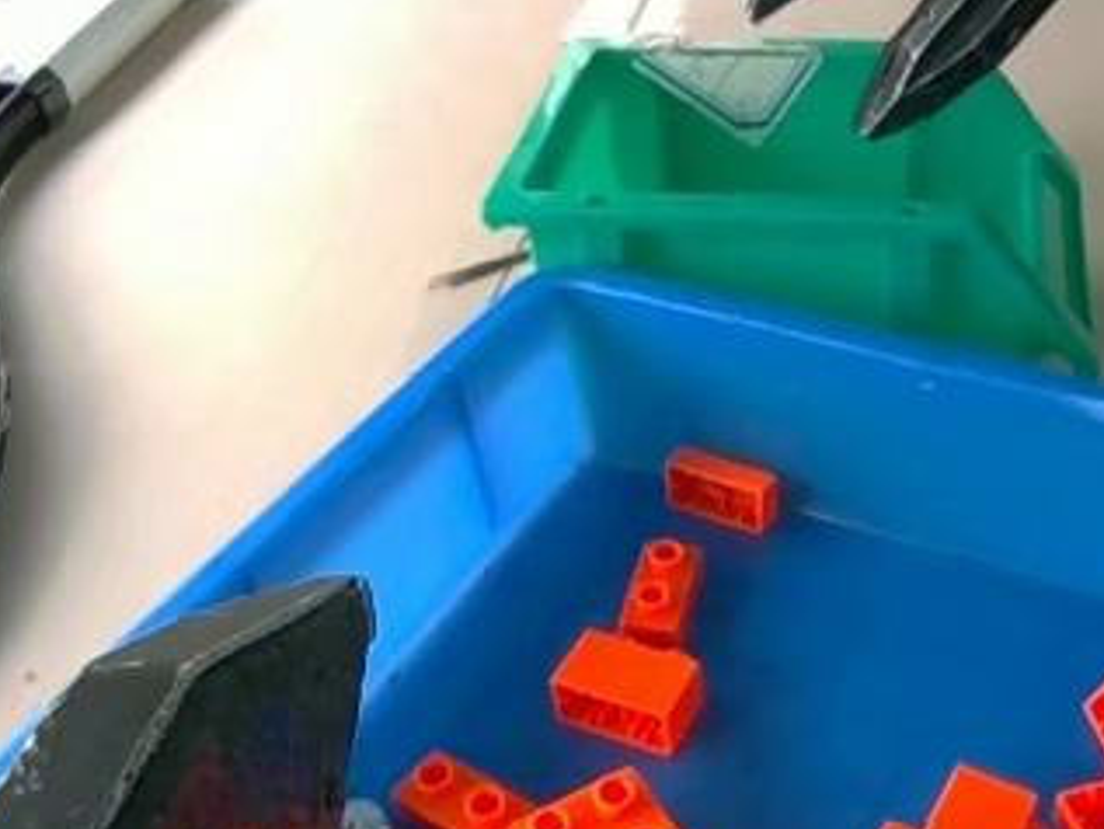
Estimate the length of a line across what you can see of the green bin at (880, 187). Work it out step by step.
Actual span ≈ 16.6 cm
Opposite edges: (531, 120), (1082, 227)
Apparent span = sqrt((1082 - 531)^2 + (227 - 120)^2) = 561 px
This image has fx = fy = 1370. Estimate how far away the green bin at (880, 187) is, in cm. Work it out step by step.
Distance = focal length * actual span / apparent span = 1370 * 16.6 / 561 = 40.5 cm
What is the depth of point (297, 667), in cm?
8.5
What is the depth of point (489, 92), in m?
0.566
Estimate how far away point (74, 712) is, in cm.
7.1
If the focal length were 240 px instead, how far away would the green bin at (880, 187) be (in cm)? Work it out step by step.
Distance = focal length * actual span / apparent span = 240 * 16.6 / 561 = 7.1 cm
